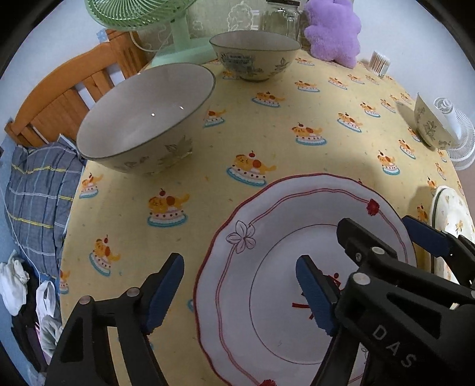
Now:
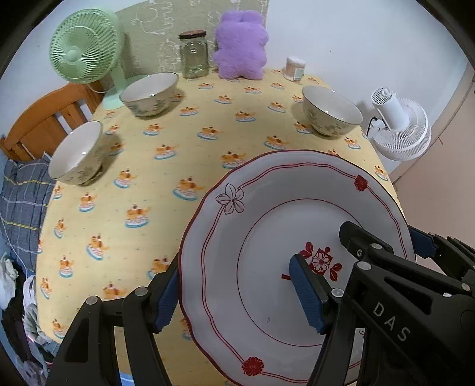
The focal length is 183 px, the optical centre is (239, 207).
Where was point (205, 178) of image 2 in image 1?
[374, 185]
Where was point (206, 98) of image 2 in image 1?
[316, 76]
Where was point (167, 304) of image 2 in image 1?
on the gripper
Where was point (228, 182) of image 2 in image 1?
moved
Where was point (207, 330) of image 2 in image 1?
moved
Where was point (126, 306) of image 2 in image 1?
on the gripper
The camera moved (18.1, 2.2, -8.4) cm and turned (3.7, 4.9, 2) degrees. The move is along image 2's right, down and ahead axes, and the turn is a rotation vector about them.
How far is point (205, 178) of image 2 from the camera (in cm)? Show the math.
In image 1: (374, 185)
Lens distortion: too large to triangulate
Depth ≈ 25.5 cm
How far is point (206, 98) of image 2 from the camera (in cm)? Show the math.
In image 1: (316, 76)
Lens distortion: too large to triangulate
Depth ≈ 35.0 cm
